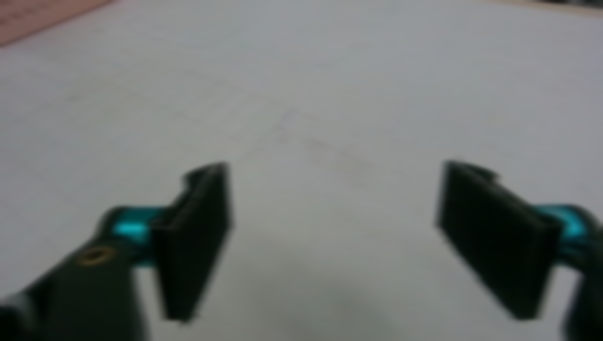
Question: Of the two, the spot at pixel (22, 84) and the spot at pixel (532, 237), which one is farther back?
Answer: spot at pixel (22, 84)

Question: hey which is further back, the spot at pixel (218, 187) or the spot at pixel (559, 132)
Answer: spot at pixel (559, 132)

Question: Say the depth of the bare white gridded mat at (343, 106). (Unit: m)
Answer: 0.241

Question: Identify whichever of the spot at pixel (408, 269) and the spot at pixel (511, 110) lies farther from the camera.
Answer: spot at pixel (511, 110)

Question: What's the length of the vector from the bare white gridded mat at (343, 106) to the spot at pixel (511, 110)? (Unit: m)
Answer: 0.120

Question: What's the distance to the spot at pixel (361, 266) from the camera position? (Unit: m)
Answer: 0.156

